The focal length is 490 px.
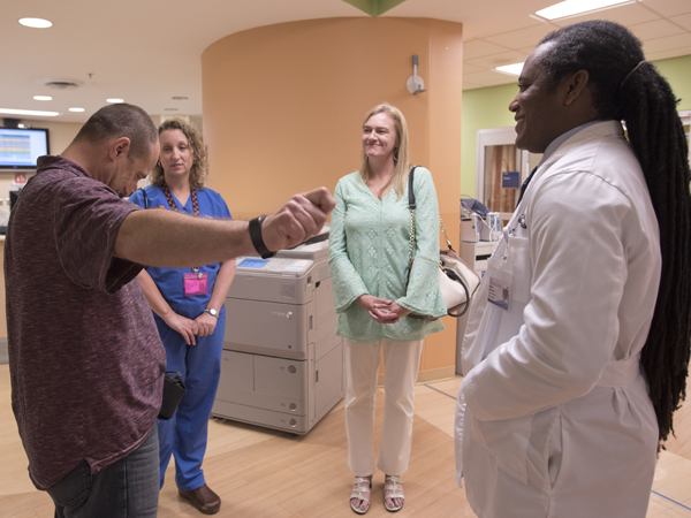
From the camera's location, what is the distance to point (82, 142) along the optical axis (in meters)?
1.10

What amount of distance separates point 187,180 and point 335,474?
1536 millimetres

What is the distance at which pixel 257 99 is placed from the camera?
3.63 meters

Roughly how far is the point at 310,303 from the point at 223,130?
6.56 feet

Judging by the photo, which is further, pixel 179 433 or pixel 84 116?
pixel 84 116

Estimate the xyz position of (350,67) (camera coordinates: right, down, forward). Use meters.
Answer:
(0.03, -1.28, 3.27)

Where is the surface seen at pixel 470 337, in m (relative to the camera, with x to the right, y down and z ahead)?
(0.29, 0.18, 1.14)

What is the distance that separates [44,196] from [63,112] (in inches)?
340

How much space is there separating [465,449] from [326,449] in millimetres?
1638

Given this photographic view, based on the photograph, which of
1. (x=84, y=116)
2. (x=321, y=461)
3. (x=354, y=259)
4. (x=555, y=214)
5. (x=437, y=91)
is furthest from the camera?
(x=84, y=116)

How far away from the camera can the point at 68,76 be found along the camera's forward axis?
5.37 meters

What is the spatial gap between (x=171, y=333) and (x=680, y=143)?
1725 millimetres

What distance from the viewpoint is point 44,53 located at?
4.41 meters

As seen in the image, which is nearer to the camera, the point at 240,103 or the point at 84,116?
the point at 240,103

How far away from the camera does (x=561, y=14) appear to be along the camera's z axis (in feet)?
11.7

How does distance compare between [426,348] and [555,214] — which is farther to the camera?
[426,348]

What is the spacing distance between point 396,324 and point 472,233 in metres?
1.75

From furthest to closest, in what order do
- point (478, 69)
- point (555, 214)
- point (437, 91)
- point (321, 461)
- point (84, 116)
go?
point (84, 116)
point (478, 69)
point (437, 91)
point (321, 461)
point (555, 214)

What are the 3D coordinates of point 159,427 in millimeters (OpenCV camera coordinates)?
(-718, 651, 1882)

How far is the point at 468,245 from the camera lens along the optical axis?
139 inches

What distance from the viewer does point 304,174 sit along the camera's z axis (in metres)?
3.50

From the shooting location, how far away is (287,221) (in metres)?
0.80

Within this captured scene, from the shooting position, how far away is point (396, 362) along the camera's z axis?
2.03m
